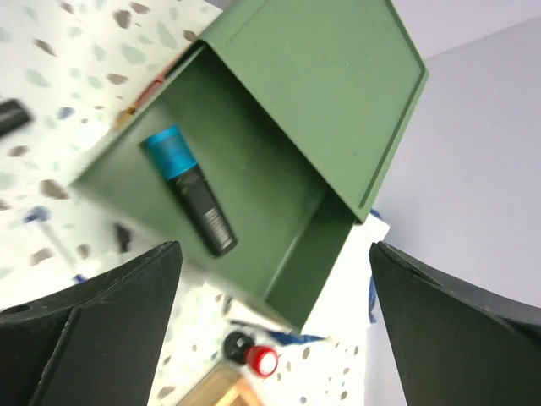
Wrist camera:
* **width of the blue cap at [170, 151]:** 1.0 in.
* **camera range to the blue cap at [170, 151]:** 9.2 in.
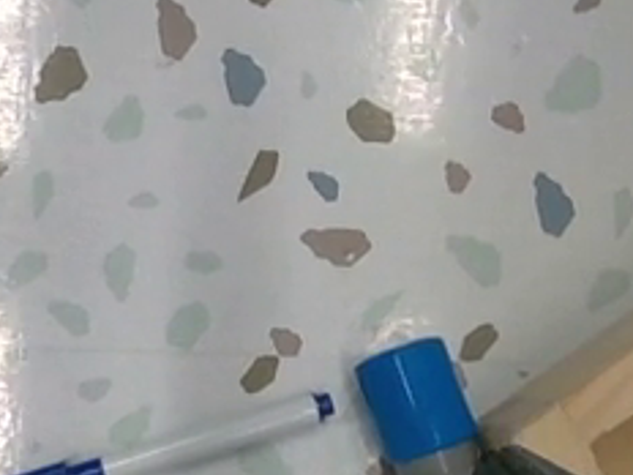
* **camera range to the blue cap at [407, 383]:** 11.9 in.
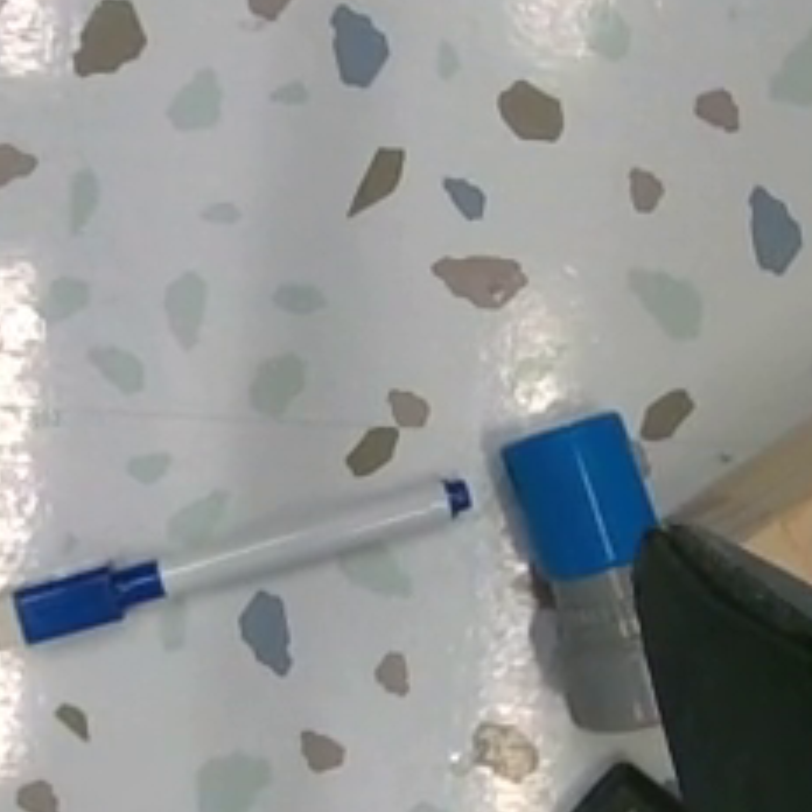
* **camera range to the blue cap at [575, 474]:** 11.3 in.
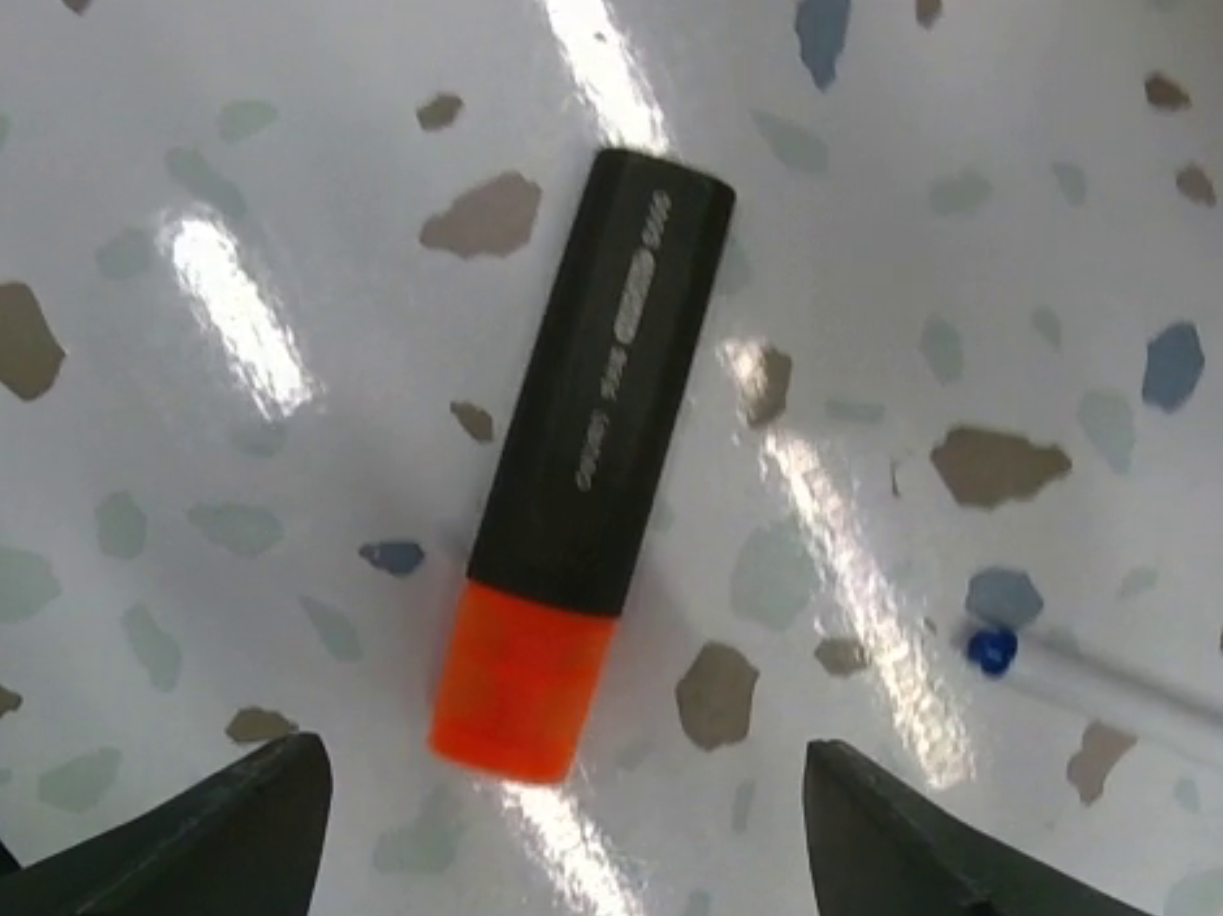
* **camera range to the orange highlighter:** 6.6 in.
